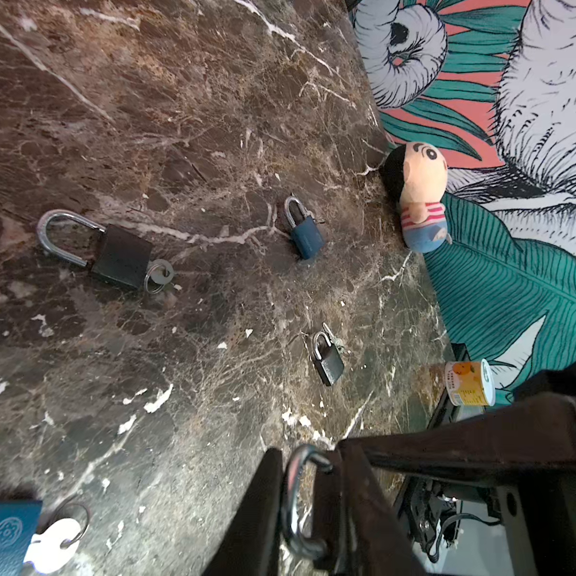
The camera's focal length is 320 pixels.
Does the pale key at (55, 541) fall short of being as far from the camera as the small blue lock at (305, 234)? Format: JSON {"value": "yes"}
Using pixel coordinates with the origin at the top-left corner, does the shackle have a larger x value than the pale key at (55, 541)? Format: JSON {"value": "yes"}
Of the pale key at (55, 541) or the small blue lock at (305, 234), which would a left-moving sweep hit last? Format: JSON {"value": "the pale key"}
